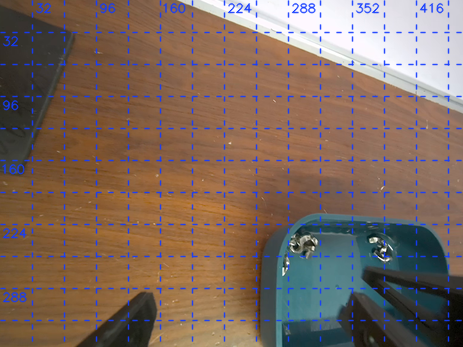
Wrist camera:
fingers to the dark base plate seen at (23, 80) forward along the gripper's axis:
14.6 centimeters.
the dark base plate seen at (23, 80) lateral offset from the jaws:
Left by 21.0 centimeters.
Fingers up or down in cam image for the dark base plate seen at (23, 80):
Up.
